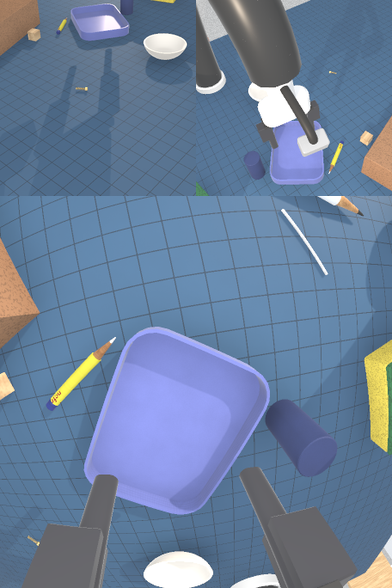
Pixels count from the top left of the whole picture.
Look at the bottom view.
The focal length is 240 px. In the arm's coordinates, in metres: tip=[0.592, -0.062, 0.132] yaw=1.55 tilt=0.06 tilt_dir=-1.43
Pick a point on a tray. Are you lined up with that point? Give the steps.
Tray: pixel (175, 420)
Where the gripper would land: (177, 421)
Offset right in the image ≈ -0.002 m
Offset up in the image ≈ 0.001 m
Image right, in the arm's axes = (cos(yaw), sin(yaw)) = (cos(1.55), sin(1.55)) = (0.021, 1.000)
Image up, in the arm's axes = (-sin(yaw), cos(yaw)) = (-1.000, 0.021)
Move = offset right · image right + offset up · image up = -0.002 · (0.021, 1.000) + 0.001 · (-1.000, 0.021) = (-0.001, -0.002) m
Target = tip + move = (0.592, -0.062) + (-0.001, -0.002) = (0.591, -0.064) m
Distance to move = √((-0.001)² + (-0.002)²) = 0.002 m
Lined up (within 0.02 m)? 0.002 < 0.02, so yes
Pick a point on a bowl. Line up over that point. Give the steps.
Bowl: pixel (178, 570)
Where the gripper would land: (177, 421)
Offset right in the image ≈ 0.005 m
Offset up in the image ≈ -0.234 m
Image right, in the arm's axes = (cos(yaw), sin(yaw)) = (cos(1.55), sin(1.55)) = (0.021, 1.000)
Image up, in the arm's axes = (-sin(yaw), cos(yaw)) = (-1.000, 0.021)
Move = offset right · image right + offset up · image up = 0.005 · (0.021, 1.000) + (-0.234) · (-1.000, 0.021) = (0.234, 0.000) m
Target = tip + move = (0.592, -0.062) + (0.234, 0.000) = (0.826, -0.062) m
Distance to move = √(0.234² + 0.000²) = 0.234 m
Lined up to begin with (within 0.02 m)? 0.234 ≥ 0.02, so no
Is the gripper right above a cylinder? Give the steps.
Cylinder: pixel (301, 437)
Where the gripper would land: (177, 421)
Offset right in the image ≈ 0.080 m
Offset up in the image ≈ 0.012 m (as if seen from straight overhead; perspective puts the point's pixel below the landing spot)
Image right, in the arm's axes = (cos(yaw), sin(yaw)) = (cos(1.55), sin(1.55)) = (0.021, 1.000)
Image up, in the arm's axes = (-sin(yaw), cos(yaw)) = (-1.000, 0.021)
Move = offset right · image right + offset up · image up = 0.080 · (0.021, 1.000) + 0.012 · (-1.000, 0.021) = (-0.010, 0.080) m
Target = tip + move = (0.592, -0.062) + (-0.010, 0.080) = (0.582, 0.018) m
Distance to move = √((-0.010)² + 0.080²) = 0.081 m
Lined up (within 0.02 m)? 0.081 ≥ 0.02, so no
